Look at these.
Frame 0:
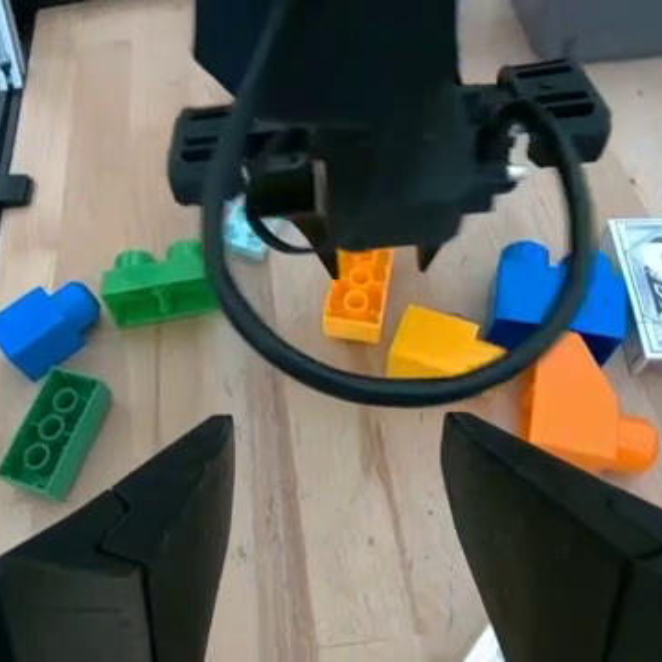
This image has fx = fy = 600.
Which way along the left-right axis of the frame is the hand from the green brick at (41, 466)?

right

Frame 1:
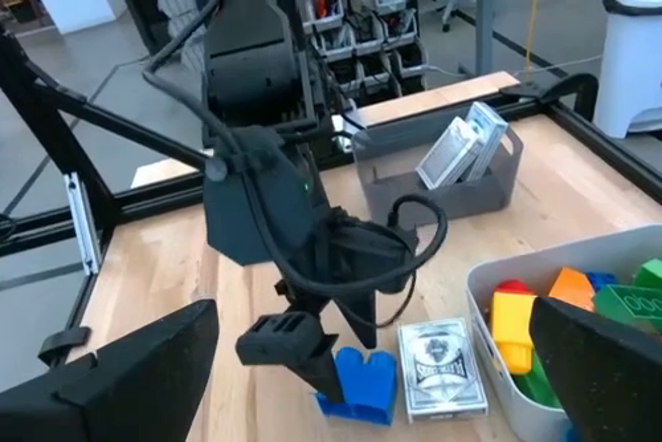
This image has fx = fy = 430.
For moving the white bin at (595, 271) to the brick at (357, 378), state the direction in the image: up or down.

down

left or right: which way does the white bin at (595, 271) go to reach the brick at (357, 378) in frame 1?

left

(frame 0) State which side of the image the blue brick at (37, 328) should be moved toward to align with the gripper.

right

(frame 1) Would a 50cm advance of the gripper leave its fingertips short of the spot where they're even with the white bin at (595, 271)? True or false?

false

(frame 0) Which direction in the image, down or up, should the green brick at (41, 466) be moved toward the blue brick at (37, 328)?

up

